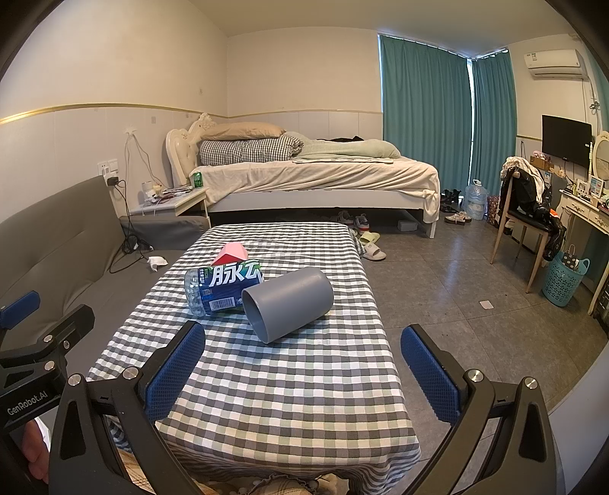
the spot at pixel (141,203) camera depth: 50.8 inches.
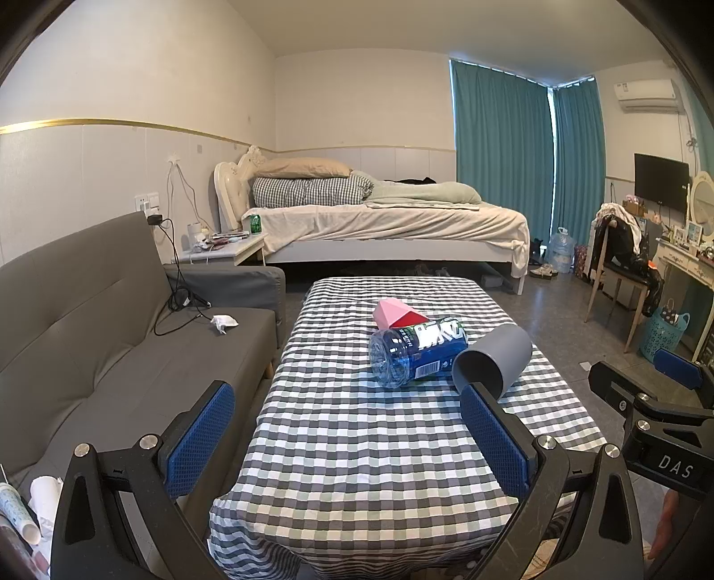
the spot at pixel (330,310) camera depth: 20.1 inches.
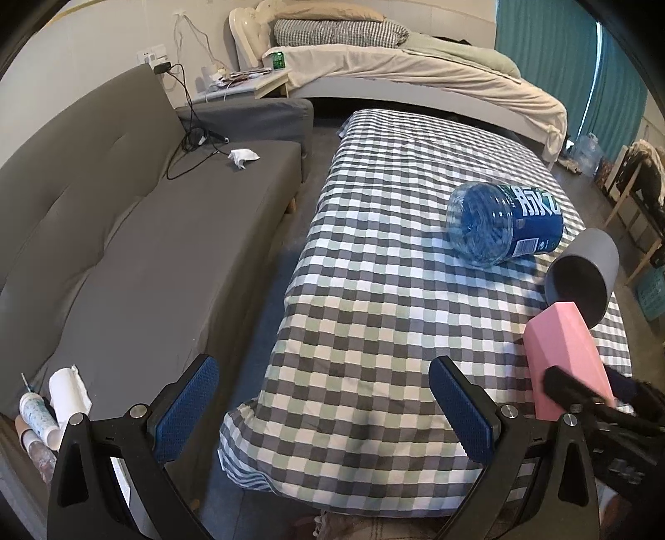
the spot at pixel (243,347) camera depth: 26.7 inches.
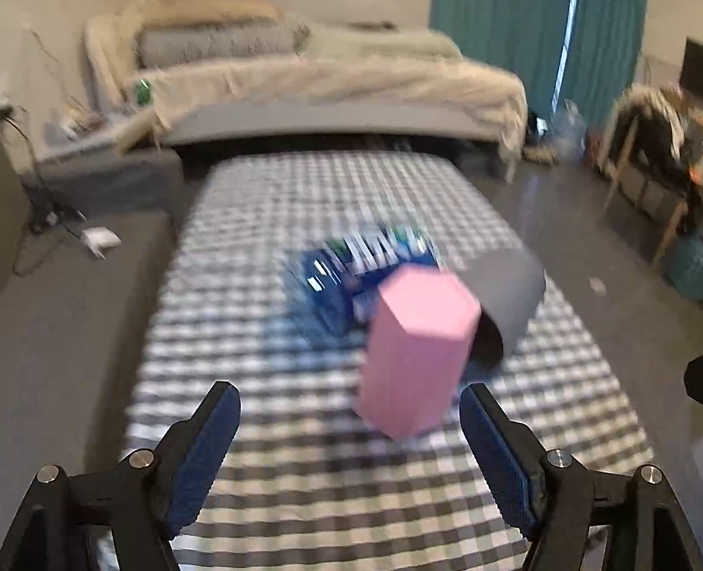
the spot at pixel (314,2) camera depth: 87.6 inches.
